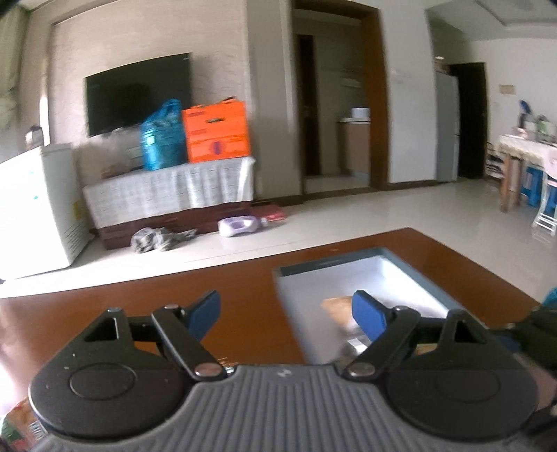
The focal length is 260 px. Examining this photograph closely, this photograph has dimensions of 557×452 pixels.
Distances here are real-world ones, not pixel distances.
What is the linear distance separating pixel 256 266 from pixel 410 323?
34.4cm

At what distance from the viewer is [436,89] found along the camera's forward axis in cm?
211.3

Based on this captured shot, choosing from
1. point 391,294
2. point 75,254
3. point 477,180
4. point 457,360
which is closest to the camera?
point 457,360

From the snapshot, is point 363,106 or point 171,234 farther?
point 363,106

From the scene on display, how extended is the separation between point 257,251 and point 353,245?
98.9 centimetres

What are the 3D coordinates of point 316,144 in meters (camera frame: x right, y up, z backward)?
(0.479, 1.095, -3.124)

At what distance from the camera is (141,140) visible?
1.60 metres

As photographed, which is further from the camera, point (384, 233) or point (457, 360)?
point (384, 233)

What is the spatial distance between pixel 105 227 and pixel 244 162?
1072 mm

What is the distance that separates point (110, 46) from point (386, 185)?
282.5cm

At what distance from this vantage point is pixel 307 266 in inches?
13.54

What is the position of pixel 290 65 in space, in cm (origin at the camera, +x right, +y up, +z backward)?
(9.0, 131.4, -174.2)

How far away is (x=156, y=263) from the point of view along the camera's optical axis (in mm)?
1347

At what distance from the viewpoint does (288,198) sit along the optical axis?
2.15 metres

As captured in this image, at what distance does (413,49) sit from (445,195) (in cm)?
158.0

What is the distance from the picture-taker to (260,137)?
6.267 ft

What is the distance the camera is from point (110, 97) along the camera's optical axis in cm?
140.7

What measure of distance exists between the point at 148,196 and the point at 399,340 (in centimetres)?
170.6

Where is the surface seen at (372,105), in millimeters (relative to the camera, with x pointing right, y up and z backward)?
(920, 1236, -2199)

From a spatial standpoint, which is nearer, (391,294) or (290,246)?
(391,294)

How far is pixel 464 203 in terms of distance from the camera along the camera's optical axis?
196.0 centimetres

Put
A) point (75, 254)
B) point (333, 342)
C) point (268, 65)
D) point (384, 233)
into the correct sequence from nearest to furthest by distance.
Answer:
point (333, 342)
point (384, 233)
point (75, 254)
point (268, 65)

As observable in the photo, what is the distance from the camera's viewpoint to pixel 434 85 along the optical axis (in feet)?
6.85
